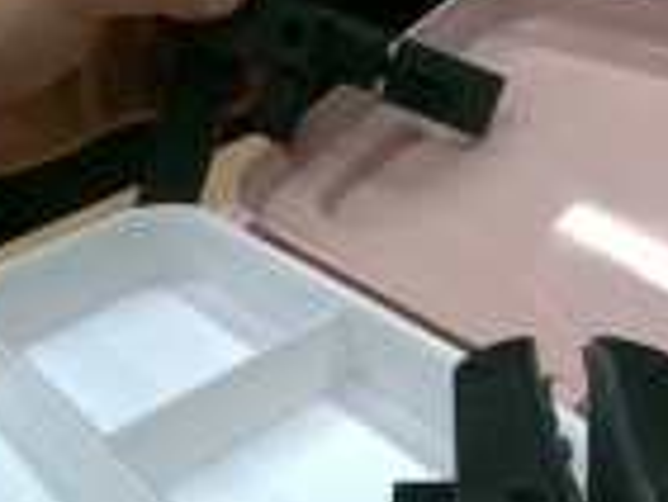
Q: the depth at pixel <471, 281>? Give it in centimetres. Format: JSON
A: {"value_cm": 33.1}
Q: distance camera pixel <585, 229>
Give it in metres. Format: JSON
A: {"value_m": 0.333}
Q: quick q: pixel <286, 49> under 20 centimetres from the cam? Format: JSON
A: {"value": false}
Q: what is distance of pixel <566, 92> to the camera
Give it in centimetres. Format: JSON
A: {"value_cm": 39.3}
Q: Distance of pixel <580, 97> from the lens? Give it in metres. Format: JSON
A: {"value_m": 0.388}
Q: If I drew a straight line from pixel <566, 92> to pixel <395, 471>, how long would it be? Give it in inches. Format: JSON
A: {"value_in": 7.5}
